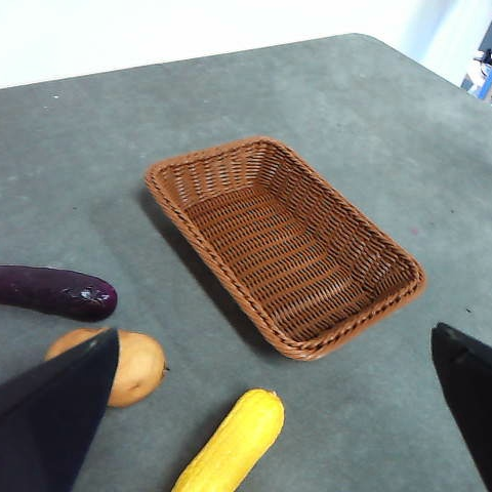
Operator: Which way does the eggplant slide in the picture if it's pulled away from the potato, right or left?
Robot: left
Operator: To reach the yellow corn cob starting at the eggplant, which would be the wrong way to move in the image, left or right?
Robot: left
Operator: If a zoomed-in crop is centered on the potato and I want it on the yellow corn cob instead, which way do I slide the crop, left or right?
Robot: right
Operator: Suppose the image is a map with north at the top. Is the eggplant north of the potato?
Robot: yes
